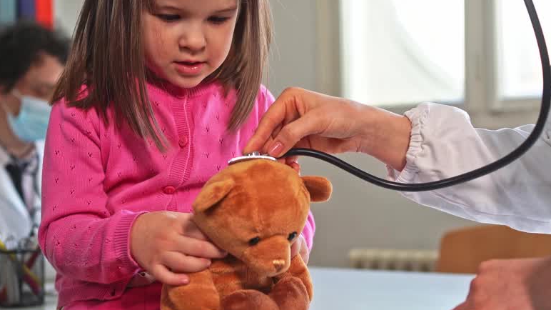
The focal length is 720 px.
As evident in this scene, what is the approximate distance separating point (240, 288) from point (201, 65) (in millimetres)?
322

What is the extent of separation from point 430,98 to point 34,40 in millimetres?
1543

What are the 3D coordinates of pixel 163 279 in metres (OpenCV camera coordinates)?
(-0.11, 0.13, 0.74)

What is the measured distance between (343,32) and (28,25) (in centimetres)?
125

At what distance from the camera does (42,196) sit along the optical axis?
36.9 inches

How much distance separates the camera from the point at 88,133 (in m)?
0.93

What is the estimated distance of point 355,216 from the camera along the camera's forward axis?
297 cm

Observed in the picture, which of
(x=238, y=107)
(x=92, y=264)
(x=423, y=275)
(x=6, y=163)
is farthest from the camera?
(x=6, y=163)

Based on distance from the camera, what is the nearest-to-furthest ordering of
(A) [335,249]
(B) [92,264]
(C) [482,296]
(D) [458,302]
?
(C) [482,296] → (B) [92,264] → (D) [458,302] → (A) [335,249]

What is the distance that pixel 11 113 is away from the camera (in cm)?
235

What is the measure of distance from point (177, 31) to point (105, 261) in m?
0.30

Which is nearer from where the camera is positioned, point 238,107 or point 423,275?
point 238,107

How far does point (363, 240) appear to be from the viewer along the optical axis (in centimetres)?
296

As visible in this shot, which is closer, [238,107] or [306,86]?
[238,107]

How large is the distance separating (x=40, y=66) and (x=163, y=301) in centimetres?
177

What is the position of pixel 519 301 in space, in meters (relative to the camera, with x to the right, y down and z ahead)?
(0.22, 0.13, 0.63)

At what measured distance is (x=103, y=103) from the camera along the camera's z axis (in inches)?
37.0

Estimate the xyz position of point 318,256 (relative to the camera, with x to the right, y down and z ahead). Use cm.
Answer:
(19, 44, 311)

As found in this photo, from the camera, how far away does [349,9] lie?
3071mm

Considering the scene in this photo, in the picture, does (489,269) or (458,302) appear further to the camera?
(458,302)

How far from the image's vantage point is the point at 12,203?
7.60ft

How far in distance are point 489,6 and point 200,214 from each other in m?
2.24

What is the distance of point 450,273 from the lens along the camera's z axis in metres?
2.13
